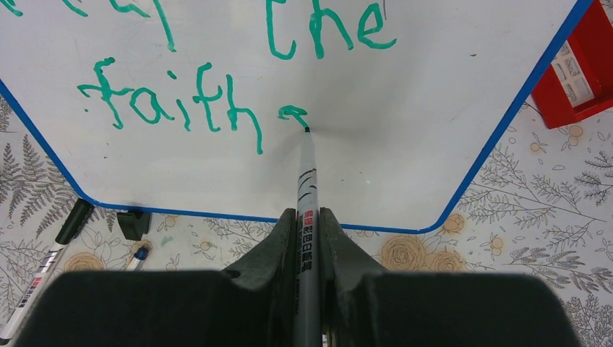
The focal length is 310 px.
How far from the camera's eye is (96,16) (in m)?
0.15

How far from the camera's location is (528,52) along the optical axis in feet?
0.50

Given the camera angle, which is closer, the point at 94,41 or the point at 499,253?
the point at 94,41

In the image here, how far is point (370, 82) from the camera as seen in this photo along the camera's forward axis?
0.17 meters

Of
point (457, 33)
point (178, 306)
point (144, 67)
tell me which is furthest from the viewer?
point (144, 67)

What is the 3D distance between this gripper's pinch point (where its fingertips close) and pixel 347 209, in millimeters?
110

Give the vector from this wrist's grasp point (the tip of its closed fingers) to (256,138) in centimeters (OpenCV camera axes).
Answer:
(-3.4, -4.4, 5.7)

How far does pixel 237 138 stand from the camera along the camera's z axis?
0.21 metres

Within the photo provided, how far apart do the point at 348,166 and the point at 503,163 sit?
0.557ft

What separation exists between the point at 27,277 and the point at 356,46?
0.34 metres

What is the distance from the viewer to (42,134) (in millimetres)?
212

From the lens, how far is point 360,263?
8.2 centimetres

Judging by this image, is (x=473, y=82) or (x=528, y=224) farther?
(x=528, y=224)

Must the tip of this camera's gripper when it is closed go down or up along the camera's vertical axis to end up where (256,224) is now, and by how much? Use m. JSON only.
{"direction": "down", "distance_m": 0.025}

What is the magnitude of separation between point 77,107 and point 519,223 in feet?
1.20

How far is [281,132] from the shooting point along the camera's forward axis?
0.20 metres

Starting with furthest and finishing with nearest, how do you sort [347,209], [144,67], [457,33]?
[347,209]
[144,67]
[457,33]

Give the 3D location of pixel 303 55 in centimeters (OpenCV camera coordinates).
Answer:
(-0.3, -6.4, 16.3)

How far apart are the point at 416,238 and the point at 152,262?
0.24 m

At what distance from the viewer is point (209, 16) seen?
0.15m

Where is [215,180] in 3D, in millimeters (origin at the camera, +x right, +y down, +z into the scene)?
(-72, 2, 239)

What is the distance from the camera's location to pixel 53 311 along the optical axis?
1.20 inches

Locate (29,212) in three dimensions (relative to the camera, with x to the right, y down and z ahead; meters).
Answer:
(-0.257, 0.032, 0.283)

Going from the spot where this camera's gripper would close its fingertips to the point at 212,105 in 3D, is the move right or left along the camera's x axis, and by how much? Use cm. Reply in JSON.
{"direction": "left", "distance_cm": 5.8}

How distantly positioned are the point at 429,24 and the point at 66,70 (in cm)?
20.0

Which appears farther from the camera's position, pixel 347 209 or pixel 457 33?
pixel 347 209
